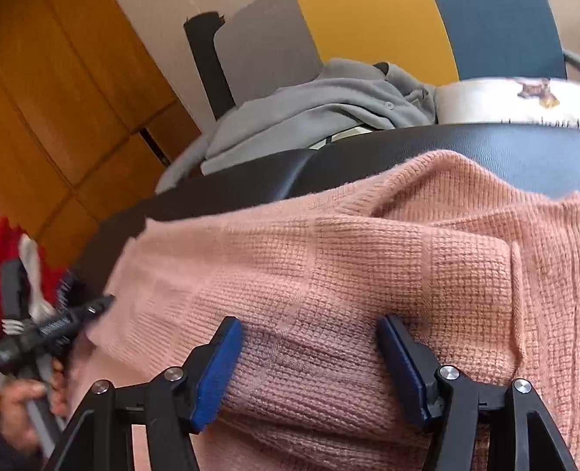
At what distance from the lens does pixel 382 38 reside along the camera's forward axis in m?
0.561

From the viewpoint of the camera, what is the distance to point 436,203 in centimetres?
14.6

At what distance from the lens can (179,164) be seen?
29.68 inches

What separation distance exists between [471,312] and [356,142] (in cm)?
24.5

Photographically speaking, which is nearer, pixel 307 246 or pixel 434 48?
pixel 307 246

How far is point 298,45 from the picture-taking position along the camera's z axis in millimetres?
685

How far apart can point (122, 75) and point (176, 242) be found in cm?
131.8

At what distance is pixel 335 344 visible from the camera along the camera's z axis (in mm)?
108

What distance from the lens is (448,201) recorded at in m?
0.142

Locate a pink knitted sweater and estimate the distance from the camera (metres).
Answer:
(397, 258), 0.111 metres

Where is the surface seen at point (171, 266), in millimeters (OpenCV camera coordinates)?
(-102, 25, 213)

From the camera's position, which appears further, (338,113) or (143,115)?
(143,115)

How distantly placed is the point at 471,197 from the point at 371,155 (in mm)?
140

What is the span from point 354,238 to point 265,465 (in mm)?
125

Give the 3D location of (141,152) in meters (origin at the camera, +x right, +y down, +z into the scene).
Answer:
(-0.716, -0.405, 1.111)

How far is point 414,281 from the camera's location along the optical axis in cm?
10.5

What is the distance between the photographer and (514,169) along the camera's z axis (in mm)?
157

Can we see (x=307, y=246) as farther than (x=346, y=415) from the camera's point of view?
Yes
